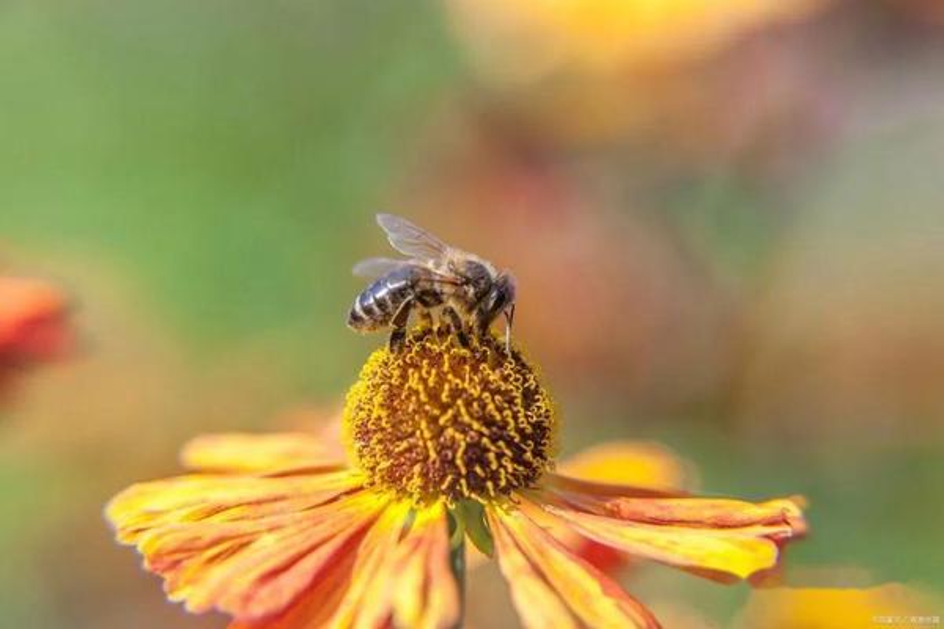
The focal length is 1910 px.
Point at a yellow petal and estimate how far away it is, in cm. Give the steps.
Location: (243, 535)
Opposite edges: (123, 541), (365, 529)
Apparent span = √((365 - 123)² + (541 - 529)²) = 242 px
True span ≈ 1.8 cm
Distance from the camera = focal length × true span / apparent span = 1910 × 1.8 / 242 = 14.2 cm
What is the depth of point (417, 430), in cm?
14.9
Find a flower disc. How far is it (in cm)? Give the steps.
Location: (449, 420)
Opposite edges: (345, 411), (554, 430)
Apparent span = √((554 - 345)² + (430 - 411)²) = 210 px
True span ≈ 1.7 cm
Distance from the camera = focal length × true span / apparent span = 1910 × 1.7 / 210 = 15.5 cm
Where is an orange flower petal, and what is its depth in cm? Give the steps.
Location: (686, 530)
Opposite edges: (523, 505), (800, 533)
Apparent span = √((800 - 523)² + (533 - 505)²) = 278 px
True span ≈ 2.1 cm
Distance from the camera = focal length × true span / apparent span = 1910 × 2.1 / 278 = 14.4 cm
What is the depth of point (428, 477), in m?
0.147
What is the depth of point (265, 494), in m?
0.150
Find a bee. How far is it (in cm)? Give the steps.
Location: (430, 286)
Opposite edges: (354, 274), (513, 301)
Apparent span = √((513 - 354)² + (301 - 274)²) = 161 px
True span ≈ 1.3 cm
Distance from the camera = focal length × true span / apparent span = 1910 × 1.3 / 161 = 15.4 cm
